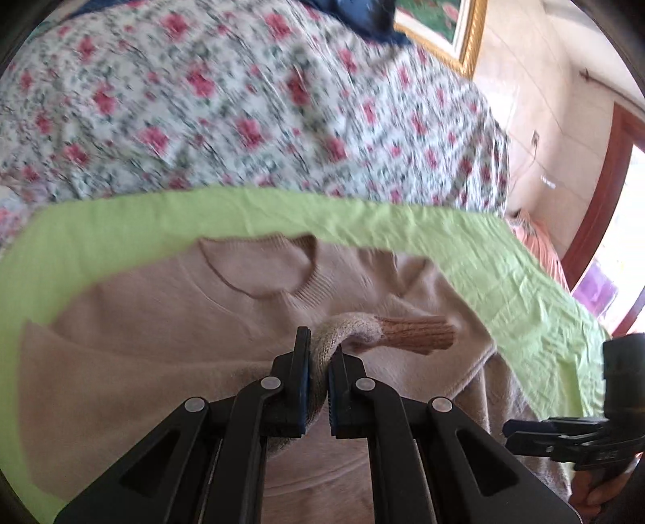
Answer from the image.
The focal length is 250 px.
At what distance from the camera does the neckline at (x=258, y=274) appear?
25.7 centimeters
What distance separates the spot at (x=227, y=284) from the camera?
23.6 centimeters
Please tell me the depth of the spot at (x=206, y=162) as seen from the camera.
32.4 centimeters
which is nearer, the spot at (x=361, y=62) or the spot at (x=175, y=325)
The spot at (x=175, y=325)
